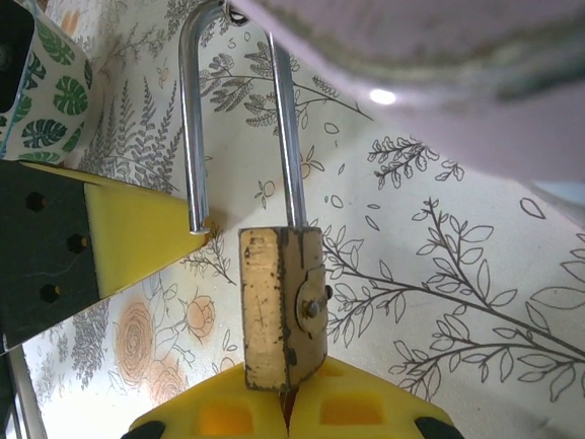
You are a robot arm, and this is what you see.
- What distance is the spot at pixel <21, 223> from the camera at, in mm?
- 115 mm
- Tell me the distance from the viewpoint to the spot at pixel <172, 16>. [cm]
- 22.1 cm
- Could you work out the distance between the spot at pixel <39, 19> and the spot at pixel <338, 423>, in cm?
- 27.1 cm
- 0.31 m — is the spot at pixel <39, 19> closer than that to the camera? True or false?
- true
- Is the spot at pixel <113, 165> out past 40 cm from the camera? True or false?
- false
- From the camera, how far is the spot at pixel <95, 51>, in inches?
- 12.5 in
